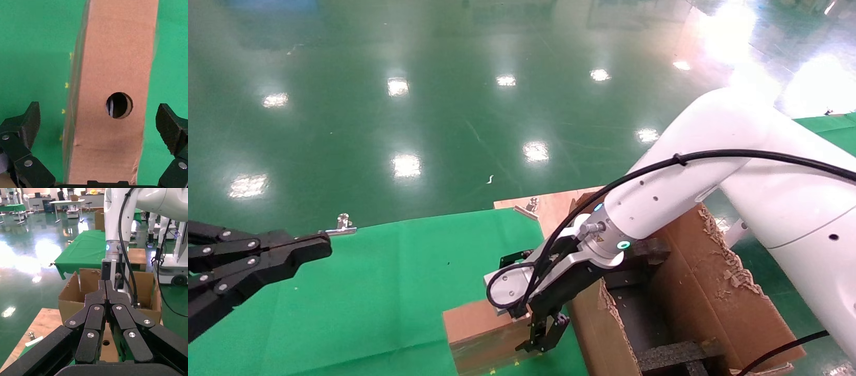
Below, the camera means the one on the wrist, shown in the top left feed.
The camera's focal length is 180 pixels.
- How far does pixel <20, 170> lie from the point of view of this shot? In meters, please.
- 0.076 meters
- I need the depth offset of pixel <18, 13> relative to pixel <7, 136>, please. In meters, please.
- 0.174 meters
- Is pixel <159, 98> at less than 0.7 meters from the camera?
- yes
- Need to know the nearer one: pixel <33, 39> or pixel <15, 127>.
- pixel <15, 127>
